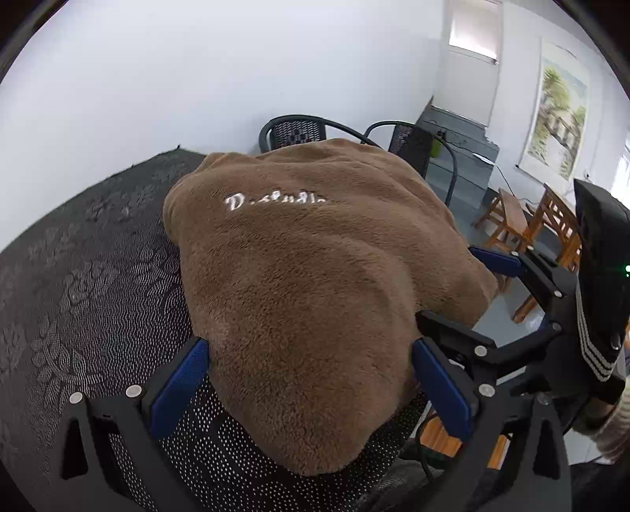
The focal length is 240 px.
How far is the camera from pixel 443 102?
2.181 meters

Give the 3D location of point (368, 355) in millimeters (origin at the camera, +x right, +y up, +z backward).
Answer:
(23, -34, -91)

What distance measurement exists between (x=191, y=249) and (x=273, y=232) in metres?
0.055

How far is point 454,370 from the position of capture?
0.071 m

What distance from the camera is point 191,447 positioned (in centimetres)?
10.1

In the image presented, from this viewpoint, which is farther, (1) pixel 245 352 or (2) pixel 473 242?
(2) pixel 473 242

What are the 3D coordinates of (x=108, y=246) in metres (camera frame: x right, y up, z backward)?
(-0.263, 0.030, -0.236)

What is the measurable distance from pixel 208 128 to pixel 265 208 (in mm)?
747

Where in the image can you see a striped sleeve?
(614, 433)

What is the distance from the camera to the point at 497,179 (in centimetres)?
205.6

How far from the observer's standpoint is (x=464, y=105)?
79.31 inches

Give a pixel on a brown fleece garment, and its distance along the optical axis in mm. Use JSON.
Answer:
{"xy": [307, 284], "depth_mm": 106}

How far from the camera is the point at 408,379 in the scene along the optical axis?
0.314ft

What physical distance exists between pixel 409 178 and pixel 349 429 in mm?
204

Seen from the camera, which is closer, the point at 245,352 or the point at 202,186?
the point at 245,352

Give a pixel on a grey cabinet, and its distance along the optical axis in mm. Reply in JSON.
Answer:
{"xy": [461, 158], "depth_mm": 2095}

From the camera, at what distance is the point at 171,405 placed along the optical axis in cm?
6.3

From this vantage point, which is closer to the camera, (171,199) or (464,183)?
(171,199)

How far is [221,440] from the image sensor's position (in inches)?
4.31

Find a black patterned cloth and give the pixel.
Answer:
(79, 276)

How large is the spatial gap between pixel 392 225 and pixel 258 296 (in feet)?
0.282
